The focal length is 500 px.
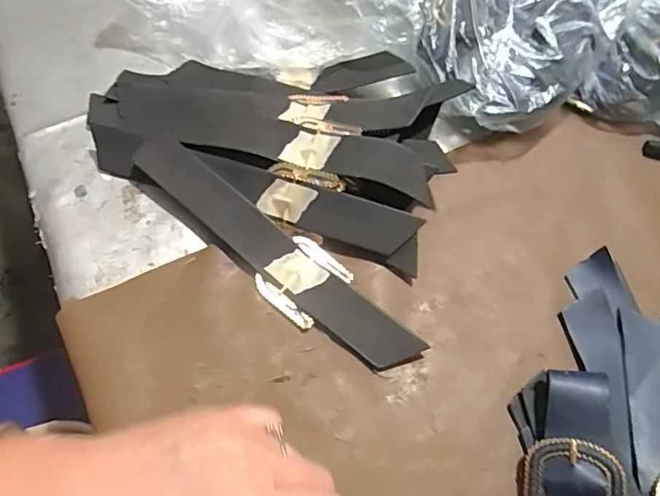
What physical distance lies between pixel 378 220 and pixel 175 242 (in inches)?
5.26

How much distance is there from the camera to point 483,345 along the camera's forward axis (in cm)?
31.9

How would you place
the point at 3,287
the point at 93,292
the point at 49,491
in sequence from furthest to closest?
1. the point at 3,287
2. the point at 93,292
3. the point at 49,491

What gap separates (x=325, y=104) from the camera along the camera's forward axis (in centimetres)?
37.6

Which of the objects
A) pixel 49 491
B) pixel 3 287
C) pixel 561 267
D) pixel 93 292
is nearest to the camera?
pixel 49 491

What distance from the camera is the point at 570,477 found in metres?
0.27

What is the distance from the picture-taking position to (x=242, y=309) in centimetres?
31.5

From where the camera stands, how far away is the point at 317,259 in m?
0.33

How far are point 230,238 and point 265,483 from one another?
0.16 m

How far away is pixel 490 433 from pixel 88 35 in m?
0.43

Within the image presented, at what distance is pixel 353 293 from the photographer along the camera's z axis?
0.32 metres

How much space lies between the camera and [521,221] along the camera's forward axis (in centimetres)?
35.8

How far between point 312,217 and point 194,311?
96mm

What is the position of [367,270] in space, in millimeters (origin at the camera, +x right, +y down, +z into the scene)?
(25, 15, 330)

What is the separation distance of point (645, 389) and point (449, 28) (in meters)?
0.27

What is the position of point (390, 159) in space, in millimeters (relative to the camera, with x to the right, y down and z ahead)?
(39, -58, 331)

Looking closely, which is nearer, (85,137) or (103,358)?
(103,358)

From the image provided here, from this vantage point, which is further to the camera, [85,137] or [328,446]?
[85,137]

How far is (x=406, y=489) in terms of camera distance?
0.905ft

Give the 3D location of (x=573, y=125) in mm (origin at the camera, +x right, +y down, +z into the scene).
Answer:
(194, -98, 403)

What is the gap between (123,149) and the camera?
1.143 ft

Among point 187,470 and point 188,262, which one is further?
point 188,262

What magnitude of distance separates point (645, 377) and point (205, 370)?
262 mm
